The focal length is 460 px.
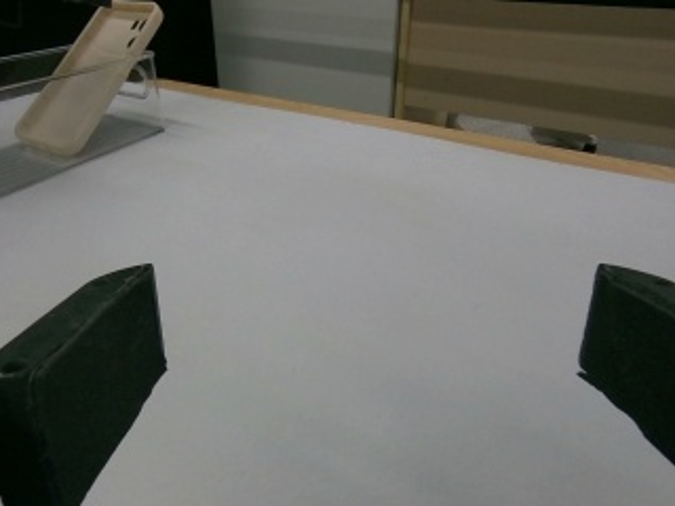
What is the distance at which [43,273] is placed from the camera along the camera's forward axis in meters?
0.264

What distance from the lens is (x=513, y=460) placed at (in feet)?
0.565

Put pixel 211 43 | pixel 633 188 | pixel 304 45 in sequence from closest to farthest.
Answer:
1. pixel 633 188
2. pixel 304 45
3. pixel 211 43

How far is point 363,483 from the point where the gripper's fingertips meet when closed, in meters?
0.093

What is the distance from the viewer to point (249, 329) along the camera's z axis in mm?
227

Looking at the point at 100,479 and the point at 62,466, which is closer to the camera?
the point at 62,466

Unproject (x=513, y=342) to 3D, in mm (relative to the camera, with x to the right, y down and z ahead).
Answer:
(85, 43, 222)

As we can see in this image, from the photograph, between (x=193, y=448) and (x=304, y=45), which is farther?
(x=304, y=45)

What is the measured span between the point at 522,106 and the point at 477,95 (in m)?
0.135

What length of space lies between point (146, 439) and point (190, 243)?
138 millimetres

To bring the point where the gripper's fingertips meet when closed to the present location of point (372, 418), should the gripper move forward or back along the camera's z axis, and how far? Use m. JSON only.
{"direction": "forward", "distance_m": 0.075}

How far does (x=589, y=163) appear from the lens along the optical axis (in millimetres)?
445

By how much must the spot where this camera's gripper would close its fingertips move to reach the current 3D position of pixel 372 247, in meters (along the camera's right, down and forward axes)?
(0.015, -0.010, 0.174)

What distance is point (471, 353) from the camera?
21.6cm

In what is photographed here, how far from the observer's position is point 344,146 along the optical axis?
422 millimetres

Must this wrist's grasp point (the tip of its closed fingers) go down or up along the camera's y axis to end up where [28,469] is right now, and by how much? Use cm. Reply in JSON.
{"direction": "down", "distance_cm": 2.2}

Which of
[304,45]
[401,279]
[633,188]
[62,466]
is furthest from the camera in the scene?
[304,45]

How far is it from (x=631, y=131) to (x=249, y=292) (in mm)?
1390

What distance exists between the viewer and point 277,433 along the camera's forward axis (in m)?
0.181

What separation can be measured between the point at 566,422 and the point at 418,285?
100 millimetres

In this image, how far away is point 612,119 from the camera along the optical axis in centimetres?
128.2

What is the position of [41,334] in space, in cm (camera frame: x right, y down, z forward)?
(-4.4, 1.2, 6.7)

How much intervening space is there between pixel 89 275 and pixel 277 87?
63.34 inches

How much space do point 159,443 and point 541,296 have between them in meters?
0.201

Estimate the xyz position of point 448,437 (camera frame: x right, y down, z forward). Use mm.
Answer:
(43, 72, 180)

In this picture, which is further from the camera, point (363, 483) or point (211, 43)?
point (211, 43)

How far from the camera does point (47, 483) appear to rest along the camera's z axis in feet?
0.199
